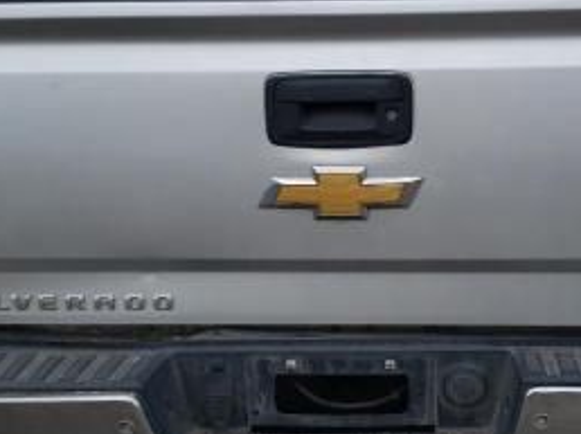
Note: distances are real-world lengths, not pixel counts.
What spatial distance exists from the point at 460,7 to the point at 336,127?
1.22 ft

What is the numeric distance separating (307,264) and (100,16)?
2.33 ft

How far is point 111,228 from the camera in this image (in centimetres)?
243

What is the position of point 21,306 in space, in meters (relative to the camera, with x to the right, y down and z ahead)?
(-0.62, 0.21, 2.54)

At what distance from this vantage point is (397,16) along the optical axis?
91.1 inches

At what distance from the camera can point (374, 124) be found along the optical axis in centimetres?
233

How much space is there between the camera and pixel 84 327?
2560 millimetres

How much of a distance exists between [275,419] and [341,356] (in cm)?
22

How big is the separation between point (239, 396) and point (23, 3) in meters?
1.01

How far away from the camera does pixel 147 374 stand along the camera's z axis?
242 centimetres

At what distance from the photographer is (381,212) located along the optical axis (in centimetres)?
235

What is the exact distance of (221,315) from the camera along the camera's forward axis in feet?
8.15

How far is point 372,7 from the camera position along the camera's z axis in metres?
2.32

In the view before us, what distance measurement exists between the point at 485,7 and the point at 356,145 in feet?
1.32

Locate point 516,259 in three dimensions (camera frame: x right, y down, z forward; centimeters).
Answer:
(50, 9, 237)

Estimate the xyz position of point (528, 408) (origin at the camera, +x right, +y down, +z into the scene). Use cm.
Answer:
(51, 41, 229)

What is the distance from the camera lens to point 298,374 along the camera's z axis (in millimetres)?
2458

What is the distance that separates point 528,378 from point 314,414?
0.51m
